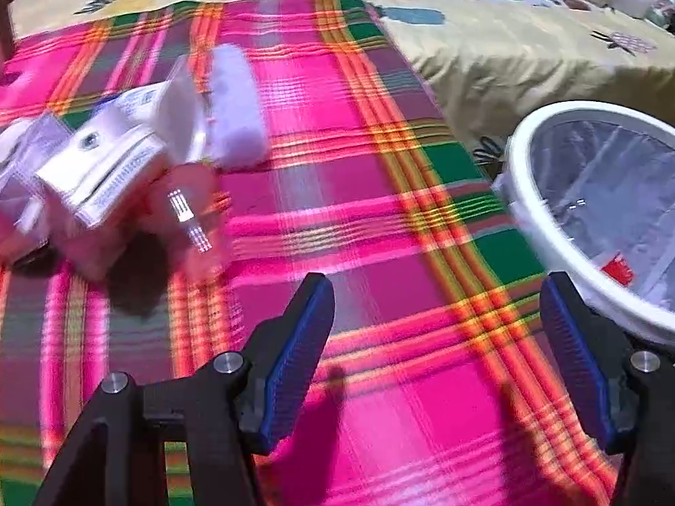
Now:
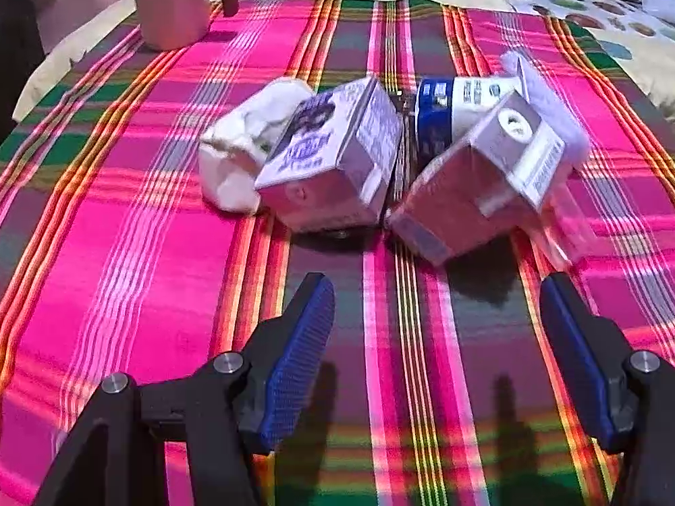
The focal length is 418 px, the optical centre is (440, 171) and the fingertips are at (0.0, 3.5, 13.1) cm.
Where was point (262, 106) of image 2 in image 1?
out of view
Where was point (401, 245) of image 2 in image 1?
[78, 266]
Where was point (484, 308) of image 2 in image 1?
[131, 323]
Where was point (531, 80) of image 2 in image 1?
[225, 72]
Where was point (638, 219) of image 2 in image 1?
[331, 208]
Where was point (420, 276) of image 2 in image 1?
[87, 294]
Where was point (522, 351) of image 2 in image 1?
[156, 366]
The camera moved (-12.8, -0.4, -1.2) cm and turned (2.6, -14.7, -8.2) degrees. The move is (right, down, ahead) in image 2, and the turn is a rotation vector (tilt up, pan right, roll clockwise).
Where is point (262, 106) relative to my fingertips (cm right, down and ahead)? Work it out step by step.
In image 1: out of view, so can't triangulate
Depth ≈ 21.2 cm
Right of the camera ≈ -9.7 cm
Down from the camera ≈ -3.6 cm
From the fingertips = (right, down, depth) − fingertips = (-9.7, -3.6, 21.2) − (0.0, 3.5, 13.1) = (-9.7, -7.1, 8.1) cm
Between the fingers? no
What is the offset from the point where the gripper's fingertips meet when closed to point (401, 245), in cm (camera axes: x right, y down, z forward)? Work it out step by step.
In image 1: (78, 266)
Lens distortion: too large to triangulate
Depth ≈ 20.1 cm
Right of the camera = (x − centre x) × depth ÷ focal length = (401 − 440) × 20.1 ÷ 418 = -1.9 cm
Down from the camera = (y − centre y) × depth ÷ focal length = (245 − 171) × 20.1 ÷ 418 = 3.6 cm
From the fingertips = (right, down, depth) − fingertips = (-1.9, 3.6, 20.1) − (0.0, 3.5, 13.1) = (-1.9, 0.1, 7.0) cm
Between the fingers? no
